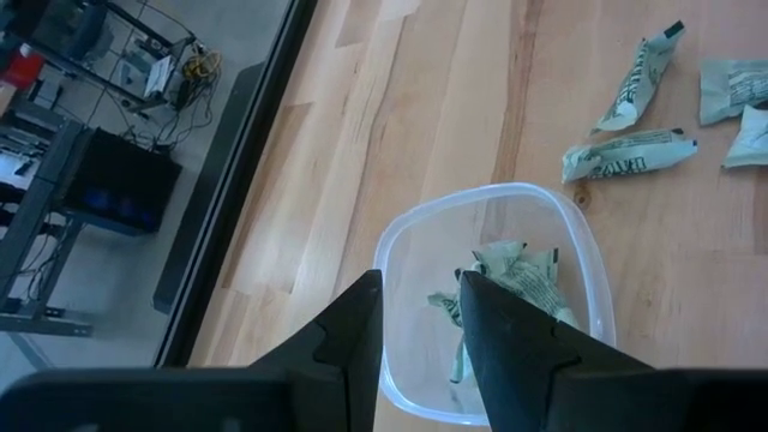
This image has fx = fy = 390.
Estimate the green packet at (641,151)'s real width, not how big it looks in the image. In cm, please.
1.7 centimetres

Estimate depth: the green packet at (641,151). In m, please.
0.167 metres

